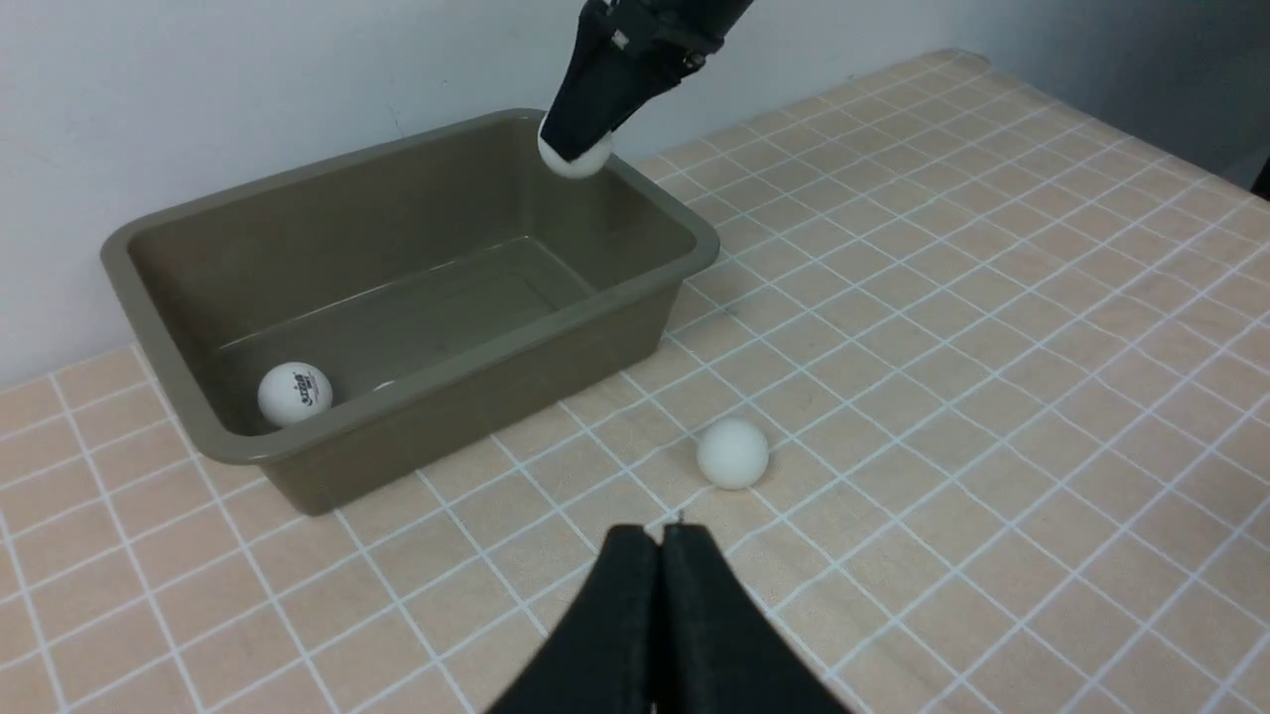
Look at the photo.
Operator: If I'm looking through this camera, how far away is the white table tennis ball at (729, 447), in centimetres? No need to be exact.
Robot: 50 centimeters
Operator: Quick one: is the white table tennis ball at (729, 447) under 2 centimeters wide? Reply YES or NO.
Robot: NO
